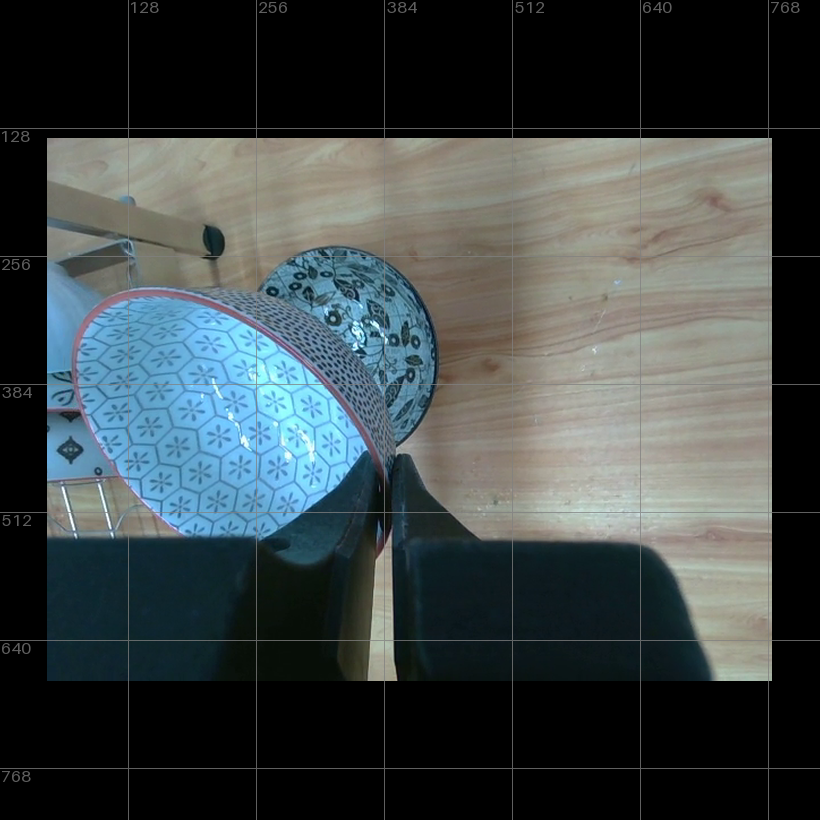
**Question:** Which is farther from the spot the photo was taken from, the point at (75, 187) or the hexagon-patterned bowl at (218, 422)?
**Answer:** the point at (75, 187)

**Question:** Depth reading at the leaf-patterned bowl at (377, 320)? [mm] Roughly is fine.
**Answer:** about 276 millimeters

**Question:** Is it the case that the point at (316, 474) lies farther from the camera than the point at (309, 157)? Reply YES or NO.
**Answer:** NO

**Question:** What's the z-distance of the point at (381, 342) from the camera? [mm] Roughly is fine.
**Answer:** about 280 millimeters

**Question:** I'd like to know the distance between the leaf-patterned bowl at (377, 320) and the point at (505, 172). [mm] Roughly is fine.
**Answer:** about 112 millimeters

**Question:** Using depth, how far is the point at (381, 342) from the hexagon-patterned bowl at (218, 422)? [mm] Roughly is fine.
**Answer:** about 131 millimeters

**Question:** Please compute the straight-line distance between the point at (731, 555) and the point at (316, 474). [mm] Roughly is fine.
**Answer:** about 242 millimeters

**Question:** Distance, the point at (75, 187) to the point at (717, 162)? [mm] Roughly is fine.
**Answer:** about 437 millimeters

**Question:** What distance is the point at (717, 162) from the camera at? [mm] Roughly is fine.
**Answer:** about 219 millimeters

